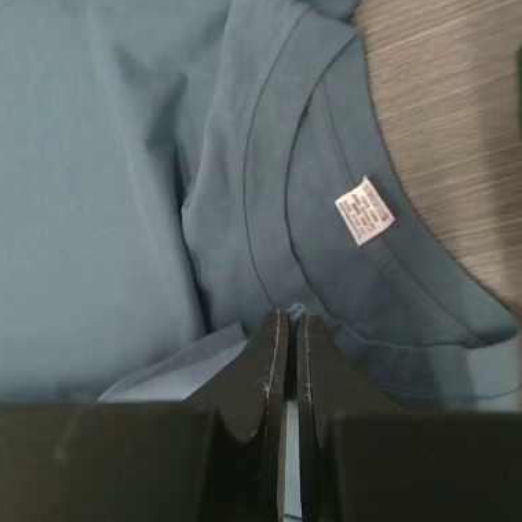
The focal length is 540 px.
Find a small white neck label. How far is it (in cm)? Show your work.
Location: (367, 218)
Opposite edges: (349, 191), (378, 235)
Span in the image = √((378 − 349)² + (235 − 191)²) = 53 px
True span ≈ 2.6 cm
Distance = focal length × true span / span in the image = 540 × 2.6 / 53 = 26.5 cm
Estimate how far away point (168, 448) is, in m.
0.033
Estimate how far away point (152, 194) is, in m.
0.305
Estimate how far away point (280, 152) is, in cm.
28.2
